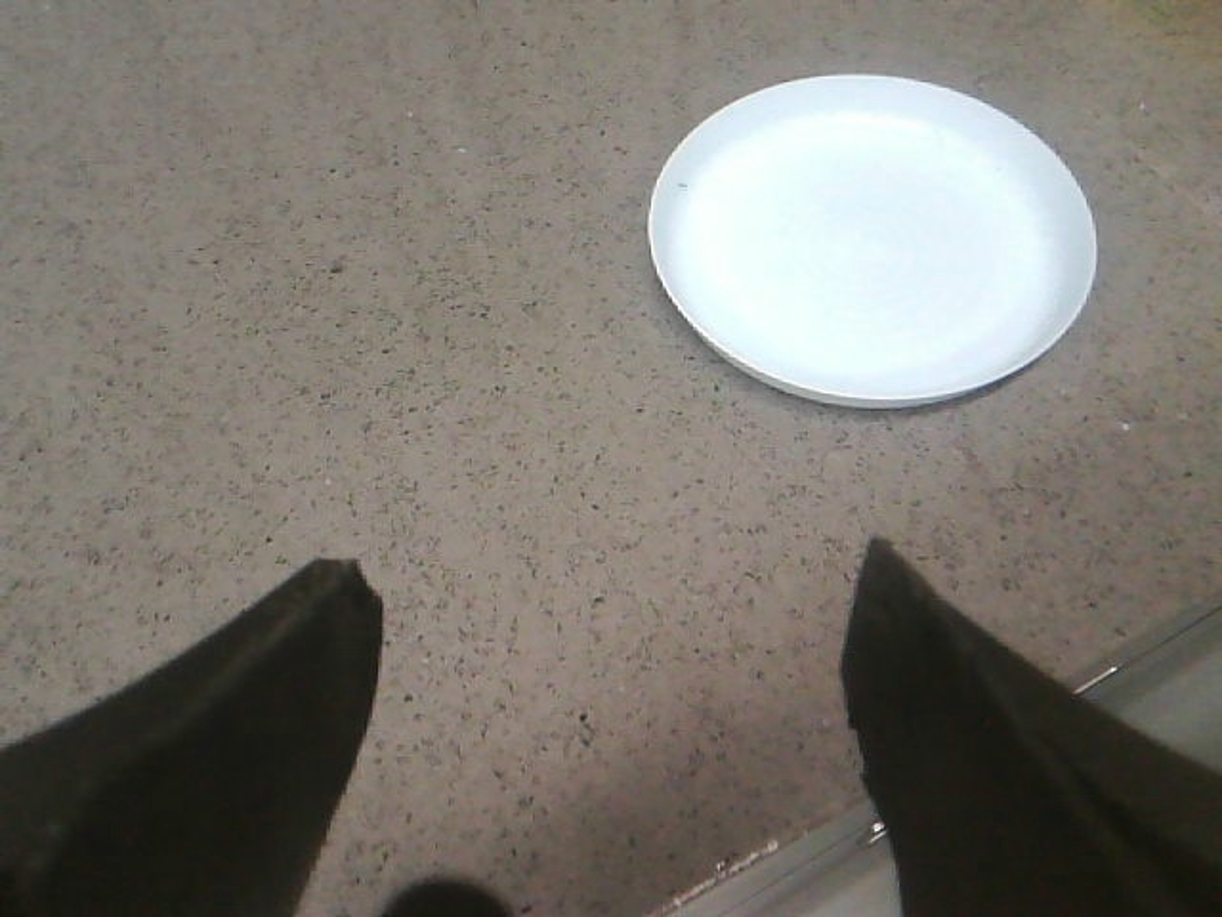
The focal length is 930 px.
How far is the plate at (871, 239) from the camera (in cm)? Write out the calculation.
Actual size ≈ 18.1 cm
Edges: (650, 240), (1095, 240)
Apparent size = 1095 − 650 = 445 px
Distance = focal length × actual size ÷ apparent size = 930 × 18.1 ÷ 445 = 37.8 cm
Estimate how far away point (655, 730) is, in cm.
30.9
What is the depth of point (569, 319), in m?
0.40
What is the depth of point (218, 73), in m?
0.51
